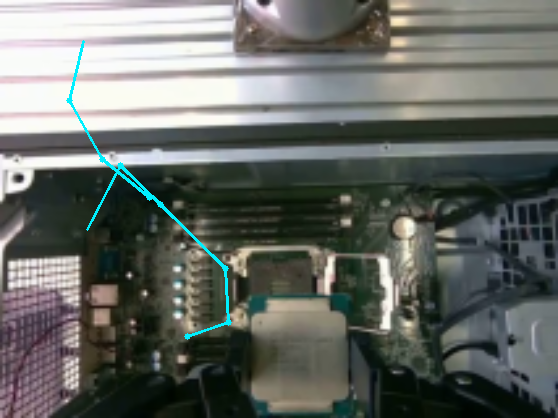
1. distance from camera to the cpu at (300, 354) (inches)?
5.9 inches
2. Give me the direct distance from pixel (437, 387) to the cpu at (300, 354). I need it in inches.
2.3 inches
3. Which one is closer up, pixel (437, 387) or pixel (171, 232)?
Pixel (437, 387)
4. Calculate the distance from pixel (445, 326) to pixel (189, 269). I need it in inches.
8.8 inches
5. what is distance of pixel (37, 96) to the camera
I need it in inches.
14.1 inches
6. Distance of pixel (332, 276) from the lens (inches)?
12.2 inches
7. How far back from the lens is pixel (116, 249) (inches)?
12.6 inches
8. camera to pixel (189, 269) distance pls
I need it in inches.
12.5 inches
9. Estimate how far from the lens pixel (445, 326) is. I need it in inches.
10.9 inches
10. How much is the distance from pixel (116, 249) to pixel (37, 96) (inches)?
7.5 inches
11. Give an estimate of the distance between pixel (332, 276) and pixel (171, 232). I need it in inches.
6.0 inches
